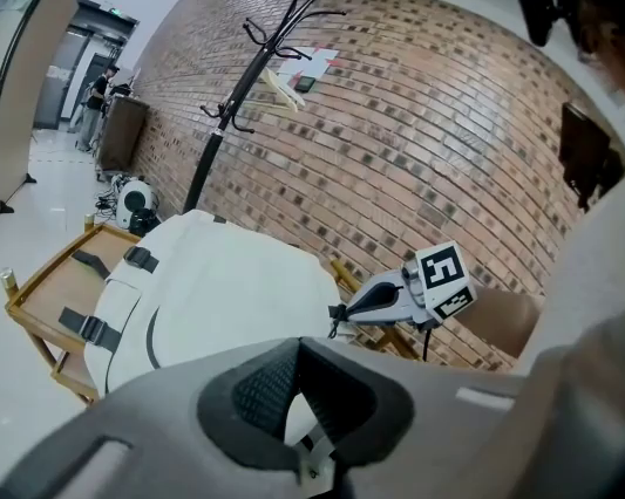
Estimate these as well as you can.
Operator: What's the camera depth reading for pixel (158, 132) (mm)?
Robot: 1232 millimetres
Operator: How much distance separates the camera from pixel (244, 161) (mm)?
Robot: 892 millimetres
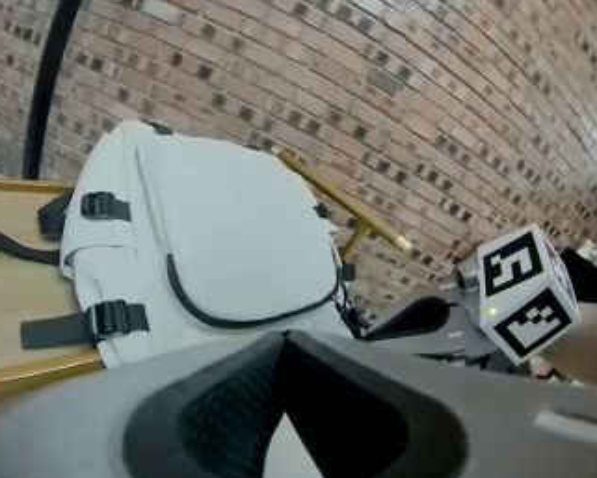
Operator: What's the camera depth reading for pixel (516, 192) (mm)?
Robot: 1023 millimetres
Operator: How much distance separates the camera from pixel (235, 62) (mm)?
Robot: 738 millimetres
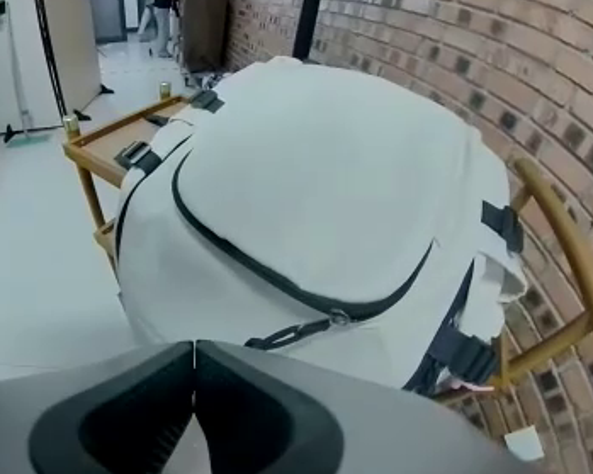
Operator: What's the camera depth reading for pixel (204, 80) (mm)?
Robot: 1900 millimetres
Operator: How much distance separates the camera from pixel (388, 60) (mm)?
Robot: 788 millimetres
